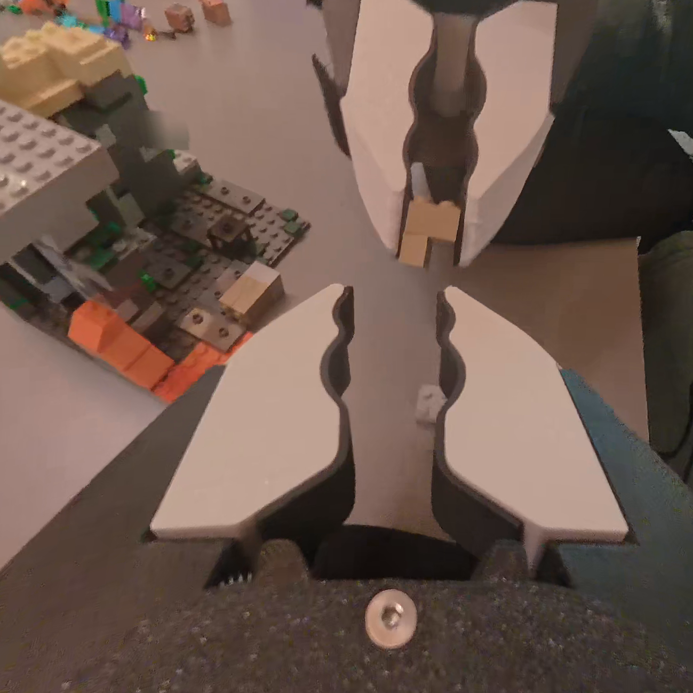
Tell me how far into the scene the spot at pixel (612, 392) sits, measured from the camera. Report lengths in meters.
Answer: about 0.200 metres
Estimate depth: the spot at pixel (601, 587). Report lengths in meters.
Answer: about 0.054 metres
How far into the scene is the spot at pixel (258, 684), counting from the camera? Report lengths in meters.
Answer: about 0.047 metres
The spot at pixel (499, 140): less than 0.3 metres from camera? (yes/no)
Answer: yes
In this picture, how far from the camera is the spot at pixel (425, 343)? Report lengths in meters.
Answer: about 0.220 metres
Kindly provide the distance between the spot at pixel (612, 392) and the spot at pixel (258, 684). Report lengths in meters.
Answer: about 0.209 metres
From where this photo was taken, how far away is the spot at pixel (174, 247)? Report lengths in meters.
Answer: about 0.254 metres
